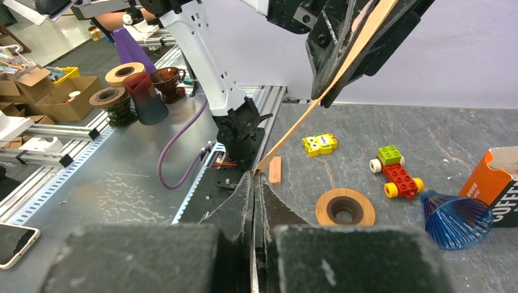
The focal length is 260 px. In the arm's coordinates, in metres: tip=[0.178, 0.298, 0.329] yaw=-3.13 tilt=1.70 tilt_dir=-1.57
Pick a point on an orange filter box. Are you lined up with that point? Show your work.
Orange filter box: pixel (492, 184)
Spot straight below the gripper: below the picture
Gap right in the picture ~ 0.306 m
Gap up in the picture ~ 0.135 m
Picture right, in the arm's axes = (cos(yaw), sin(yaw)) = (cos(-3.13), sin(-3.13)) = (-1.000, -0.012)
Picture up, in the arm's axes = (-sin(yaw), cos(yaw)) = (0.012, -1.000)
Move = gap right * picture right + gap up * picture up = 0.306 * (-1.000, -0.012) + 0.135 * (0.012, -1.000) = (-0.304, -0.139) m
Goal = tip + move = (0.178, 0.298) + (-0.304, -0.139) = (-0.126, 0.159) m
Length of the move = sqrt((-0.304)**2 + (-0.139)**2) = 0.334 m
Lined up (within 0.02 m)? 0.334 >= 0.02, so no
